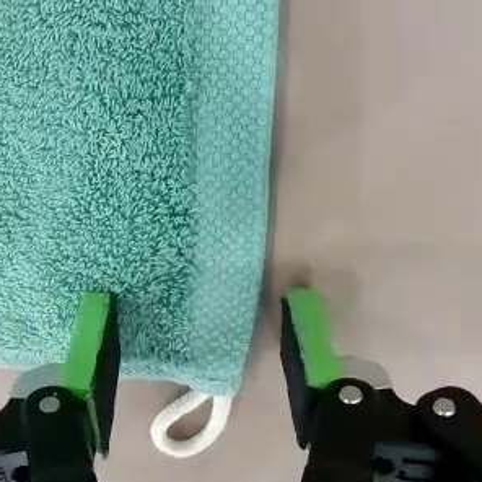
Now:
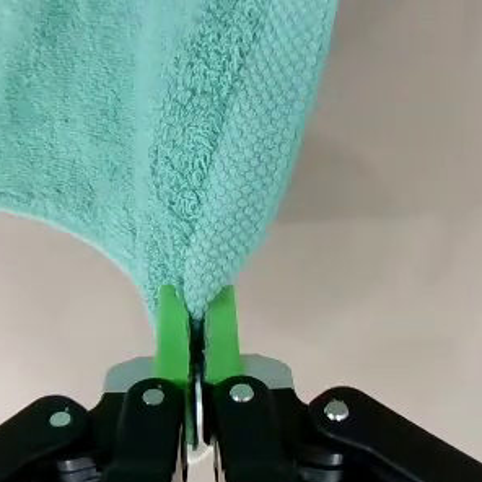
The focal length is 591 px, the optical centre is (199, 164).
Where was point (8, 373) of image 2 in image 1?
out of view
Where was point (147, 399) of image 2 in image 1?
on the gripper
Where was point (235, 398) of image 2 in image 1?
on the gripper
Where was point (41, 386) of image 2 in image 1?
out of view
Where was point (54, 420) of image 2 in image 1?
on the gripper
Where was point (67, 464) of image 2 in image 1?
on the gripper
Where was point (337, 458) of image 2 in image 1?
on the gripper
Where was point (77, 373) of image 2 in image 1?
out of view
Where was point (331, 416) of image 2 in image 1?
on the gripper
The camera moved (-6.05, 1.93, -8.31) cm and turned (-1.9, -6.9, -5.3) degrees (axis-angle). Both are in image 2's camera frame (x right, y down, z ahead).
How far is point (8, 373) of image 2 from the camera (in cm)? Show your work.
In image 1: out of view, so can't triangulate
Depth by eye ≈ 32.2 cm
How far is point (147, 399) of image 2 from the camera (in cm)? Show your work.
In image 1: it moves with the camera, so can't triangulate
Depth by eye ≈ 10.2 cm
